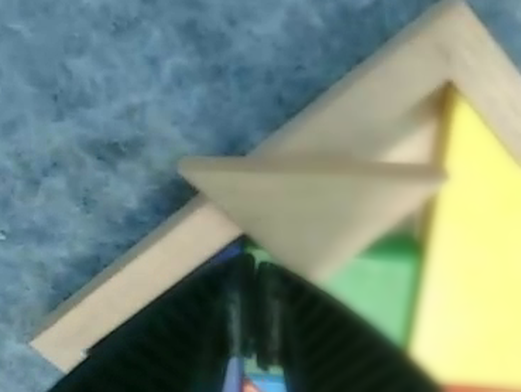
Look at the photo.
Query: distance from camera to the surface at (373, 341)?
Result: 101 millimeters
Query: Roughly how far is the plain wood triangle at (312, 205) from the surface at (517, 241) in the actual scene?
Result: 42 millimeters
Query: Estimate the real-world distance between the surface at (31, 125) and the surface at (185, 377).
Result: 64 millimeters
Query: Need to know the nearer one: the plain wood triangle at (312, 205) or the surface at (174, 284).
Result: The plain wood triangle at (312, 205)
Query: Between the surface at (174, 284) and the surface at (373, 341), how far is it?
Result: 52 millimeters
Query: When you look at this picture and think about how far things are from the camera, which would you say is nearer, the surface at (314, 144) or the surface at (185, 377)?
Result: The surface at (185, 377)
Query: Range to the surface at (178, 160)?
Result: 132 millimeters
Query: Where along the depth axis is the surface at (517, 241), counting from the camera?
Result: 124 millimeters
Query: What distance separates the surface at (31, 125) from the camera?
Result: 132 millimeters
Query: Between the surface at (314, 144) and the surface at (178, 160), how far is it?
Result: 30 millimeters
